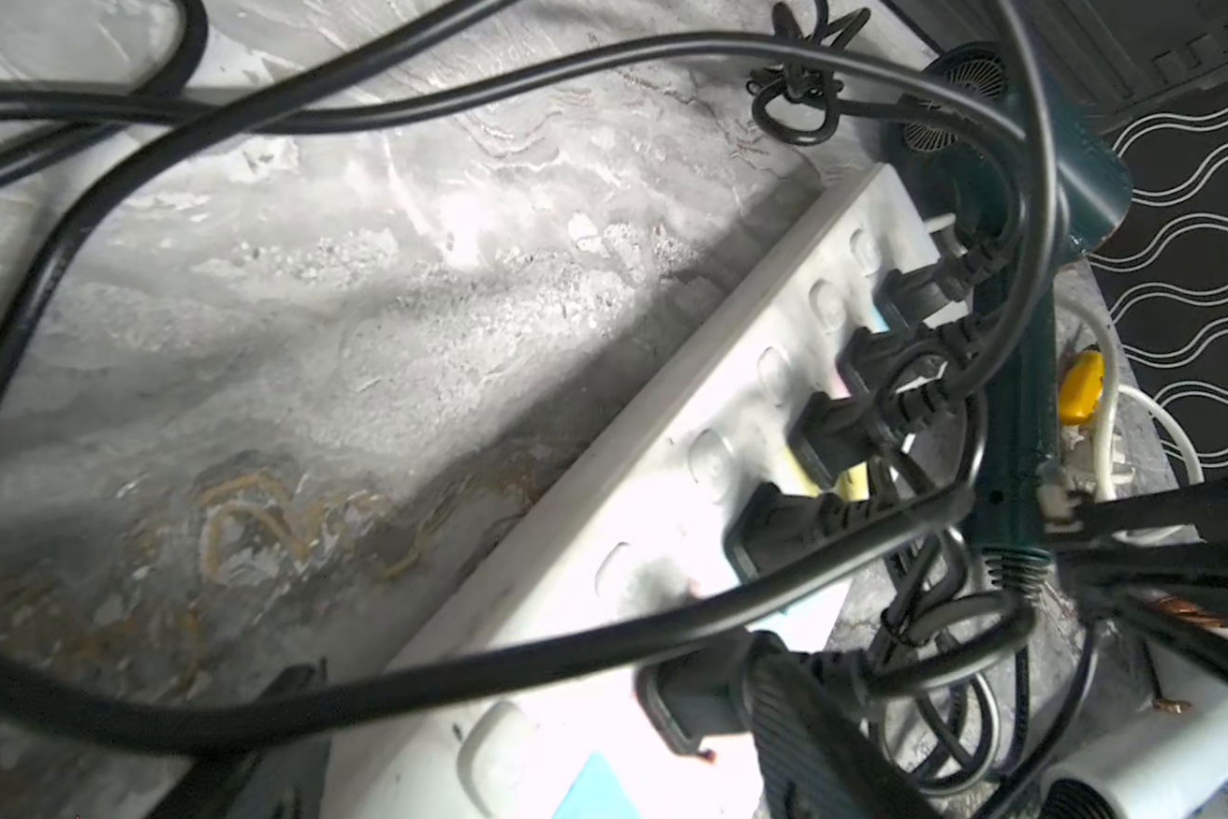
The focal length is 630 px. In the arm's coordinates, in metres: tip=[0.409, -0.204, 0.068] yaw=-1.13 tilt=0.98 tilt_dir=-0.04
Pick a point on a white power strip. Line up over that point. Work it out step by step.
White power strip: at (450, 783)
Spot straight below the gripper: (473, 685)
Error right in the image ≈ -0.002 m
Error up in the image ≈ -0.014 m
Image right, in the arm's axes = (cos(yaw), sin(yaw)) = (cos(-1.13), sin(-1.13)) = (0.427, -0.904)
Image up, in the arm's axes = (-sin(yaw), cos(yaw)) = (0.904, 0.427)
Move = error right × image right + error up × image up = -0.002 × (0.427, -0.904) + (-0.014) × (0.904, 0.427) = (-0.014, -0.004) m
Target = tip + move = (0.409, -0.204) + (-0.014, -0.004) = (0.395, -0.208) m
Length of the move = √((-0.014)² + (-0.004)²) = 0.015 m
Lined up to begin with (within 0.02 m)? 0.015 < 0.02, so yes
